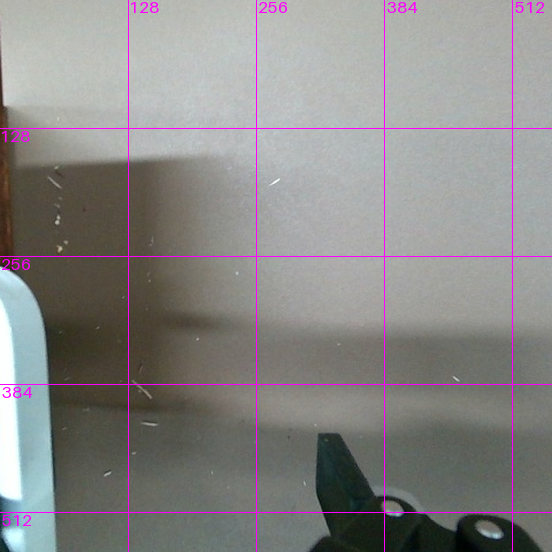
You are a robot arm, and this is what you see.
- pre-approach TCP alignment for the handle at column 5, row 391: left by 4 cm / up by 4 cm
